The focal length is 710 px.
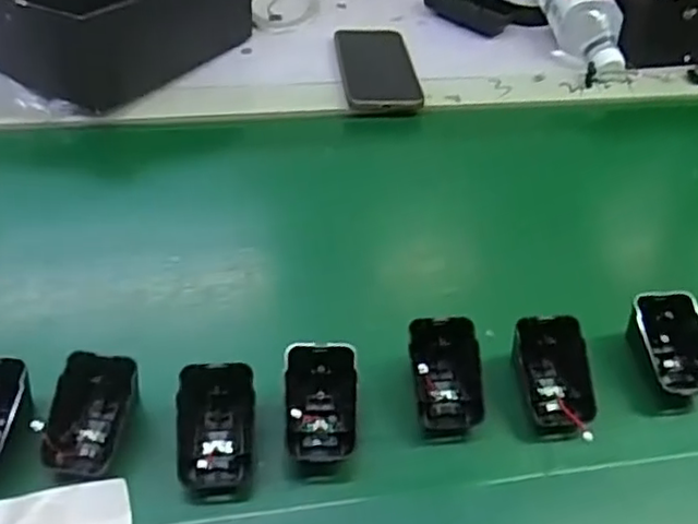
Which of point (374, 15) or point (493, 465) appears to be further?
point (374, 15)

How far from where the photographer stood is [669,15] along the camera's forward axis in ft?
2.396

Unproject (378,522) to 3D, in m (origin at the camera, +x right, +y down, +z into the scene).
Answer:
(0.017, 0.144, 0.393)

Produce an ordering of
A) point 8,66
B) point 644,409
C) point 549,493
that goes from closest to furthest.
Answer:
1. point 549,493
2. point 644,409
3. point 8,66

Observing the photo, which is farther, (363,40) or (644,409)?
(363,40)

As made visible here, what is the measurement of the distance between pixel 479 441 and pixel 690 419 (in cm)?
57.8

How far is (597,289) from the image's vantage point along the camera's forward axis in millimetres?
990

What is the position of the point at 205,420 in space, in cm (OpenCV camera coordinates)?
(-8.7, 9.6, 43.0)

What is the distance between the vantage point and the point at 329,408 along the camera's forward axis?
1.449ft

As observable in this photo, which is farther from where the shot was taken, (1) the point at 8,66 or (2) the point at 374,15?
(2) the point at 374,15

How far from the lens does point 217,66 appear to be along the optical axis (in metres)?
0.748

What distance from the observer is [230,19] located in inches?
29.76

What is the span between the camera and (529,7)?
839 mm

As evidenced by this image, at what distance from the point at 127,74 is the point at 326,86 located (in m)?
0.192

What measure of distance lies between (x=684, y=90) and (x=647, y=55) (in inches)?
2.34

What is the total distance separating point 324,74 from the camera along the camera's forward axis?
28.79 inches

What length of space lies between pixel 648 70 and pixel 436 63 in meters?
0.229

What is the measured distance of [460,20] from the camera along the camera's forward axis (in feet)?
2.746

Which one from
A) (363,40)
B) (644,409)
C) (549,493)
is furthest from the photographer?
(363,40)

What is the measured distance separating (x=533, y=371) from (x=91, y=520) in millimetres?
283

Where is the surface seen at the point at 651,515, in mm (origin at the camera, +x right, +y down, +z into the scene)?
(175, 146, 411)

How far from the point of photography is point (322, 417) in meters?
0.439

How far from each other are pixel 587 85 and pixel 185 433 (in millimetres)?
564
